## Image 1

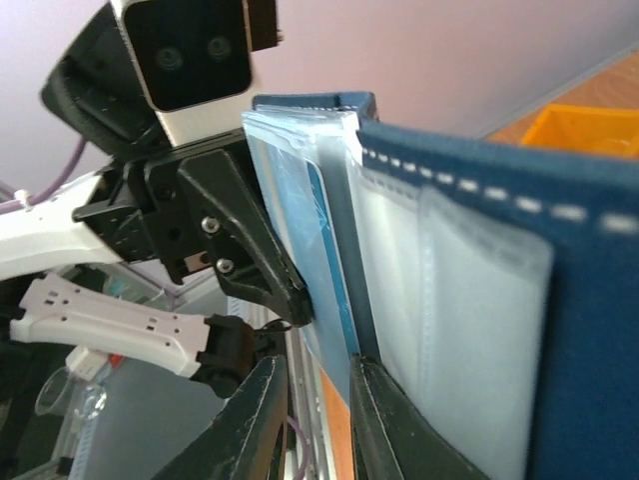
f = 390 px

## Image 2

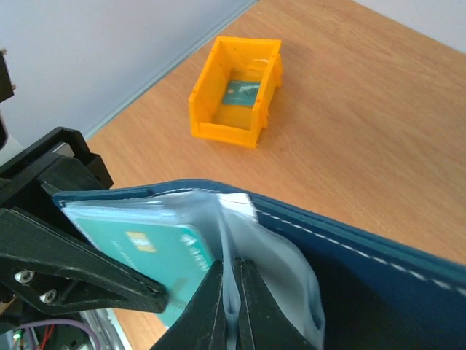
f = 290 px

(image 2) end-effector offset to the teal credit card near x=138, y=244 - 3.4 cm left; 0.4 cm up; 1.0 cm forward
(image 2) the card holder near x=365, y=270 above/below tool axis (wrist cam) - 1.9 cm up
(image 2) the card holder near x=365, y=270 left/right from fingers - 3.3 cm right
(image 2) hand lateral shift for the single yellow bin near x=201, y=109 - 5.6 cm left
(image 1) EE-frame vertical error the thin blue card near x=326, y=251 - 2.8 cm up
